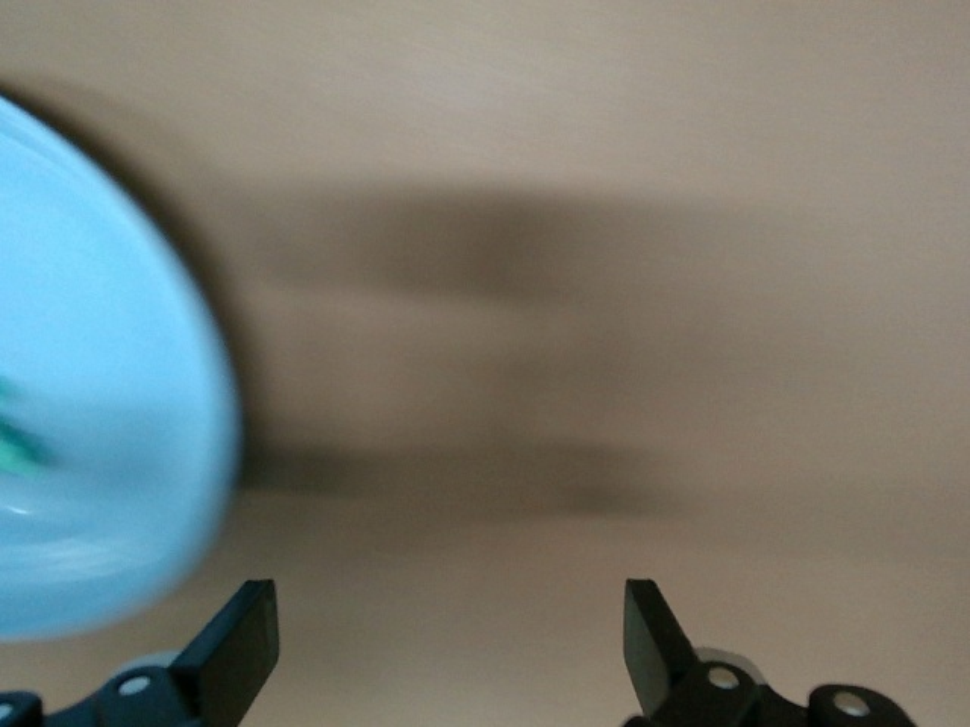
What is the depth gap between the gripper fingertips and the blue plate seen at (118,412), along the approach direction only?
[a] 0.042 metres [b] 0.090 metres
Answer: [a]
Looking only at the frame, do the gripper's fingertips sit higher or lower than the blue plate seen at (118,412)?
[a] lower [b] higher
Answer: [a]
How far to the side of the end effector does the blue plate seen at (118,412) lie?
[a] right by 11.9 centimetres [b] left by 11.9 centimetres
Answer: [b]
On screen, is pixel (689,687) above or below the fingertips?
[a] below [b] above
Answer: [a]
